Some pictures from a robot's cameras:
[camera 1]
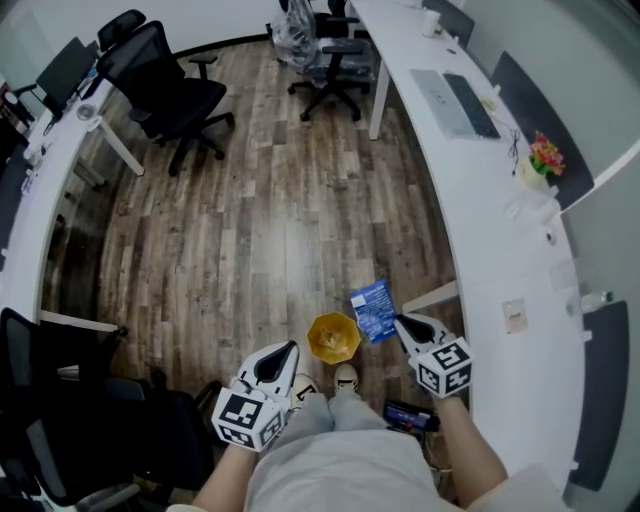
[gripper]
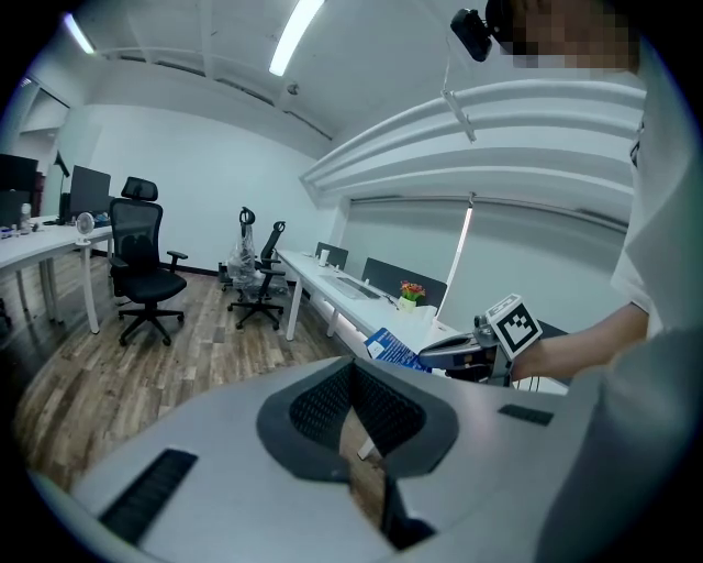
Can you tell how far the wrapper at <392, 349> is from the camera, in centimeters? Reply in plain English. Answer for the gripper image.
It's roughly 26.0 cm from the lens.
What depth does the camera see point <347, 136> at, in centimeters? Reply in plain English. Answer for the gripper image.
It's about 240.4 cm away.
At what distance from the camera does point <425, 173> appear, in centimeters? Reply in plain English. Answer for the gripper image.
131.5 cm.
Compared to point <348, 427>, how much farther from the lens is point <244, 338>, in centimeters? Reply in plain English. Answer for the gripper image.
48.8 cm.
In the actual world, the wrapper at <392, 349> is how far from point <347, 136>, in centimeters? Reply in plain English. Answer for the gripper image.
The distance is about 336.9 cm.
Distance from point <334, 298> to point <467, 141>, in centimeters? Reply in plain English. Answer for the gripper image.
Close to 147.7 cm.
